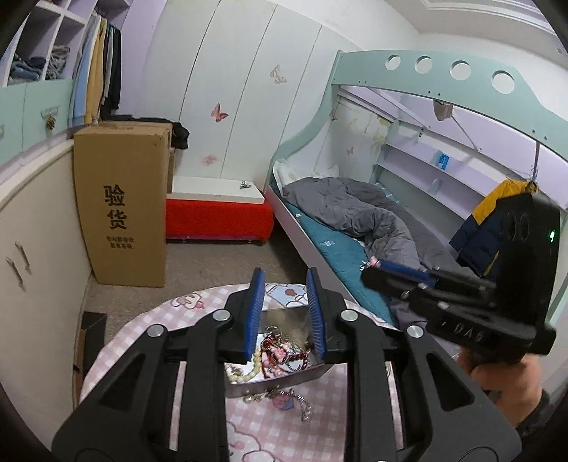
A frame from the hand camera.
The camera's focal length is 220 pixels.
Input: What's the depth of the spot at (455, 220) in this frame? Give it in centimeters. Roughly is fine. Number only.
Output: 137
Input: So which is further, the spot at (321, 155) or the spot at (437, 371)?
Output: spot at (321, 155)
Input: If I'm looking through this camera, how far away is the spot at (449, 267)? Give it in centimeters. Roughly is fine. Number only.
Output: 97
